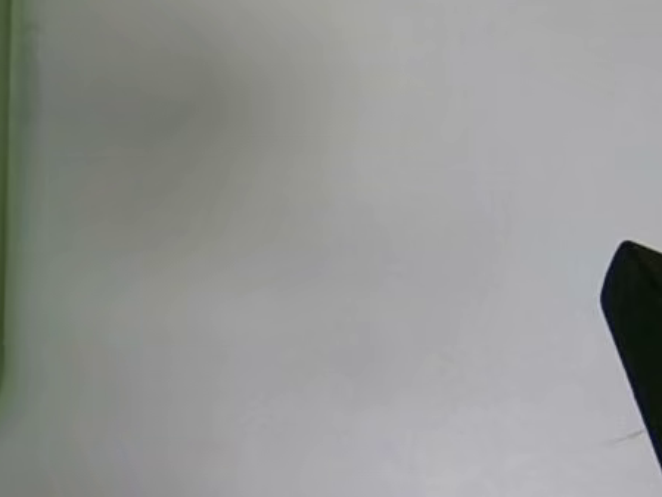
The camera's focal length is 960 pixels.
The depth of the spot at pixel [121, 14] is 305mm.
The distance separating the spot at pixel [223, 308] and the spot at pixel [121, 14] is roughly 99mm.
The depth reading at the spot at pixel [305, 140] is 308mm.
